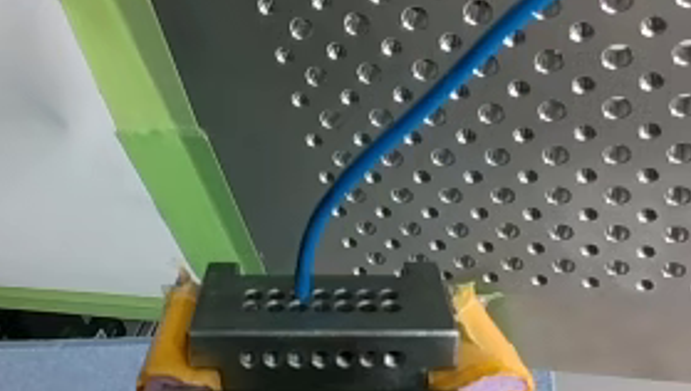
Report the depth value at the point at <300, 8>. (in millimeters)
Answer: approximately 256 millimeters
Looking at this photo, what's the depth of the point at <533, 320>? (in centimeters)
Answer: approximately 34.7 centimeters
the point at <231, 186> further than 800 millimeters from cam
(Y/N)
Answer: N
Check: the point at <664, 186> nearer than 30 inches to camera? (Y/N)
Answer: Y
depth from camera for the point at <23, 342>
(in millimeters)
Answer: approximately 464 millimeters
